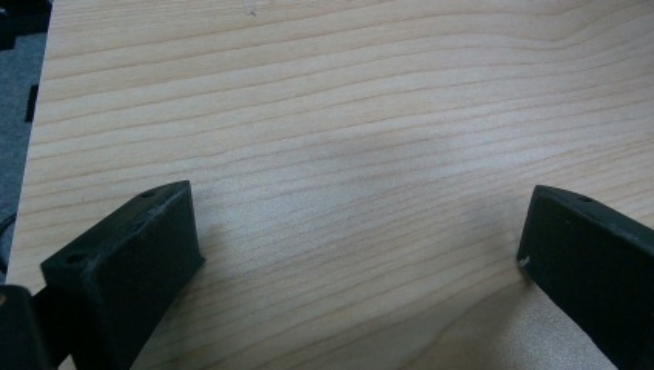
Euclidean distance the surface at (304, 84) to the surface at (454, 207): 7.3 cm
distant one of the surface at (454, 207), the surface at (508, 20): The surface at (508, 20)
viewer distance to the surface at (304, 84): 13.2 cm
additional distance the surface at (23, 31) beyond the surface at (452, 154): 78.7 cm
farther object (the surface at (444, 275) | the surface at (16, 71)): The surface at (16, 71)
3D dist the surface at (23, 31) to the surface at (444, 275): 126.3 cm
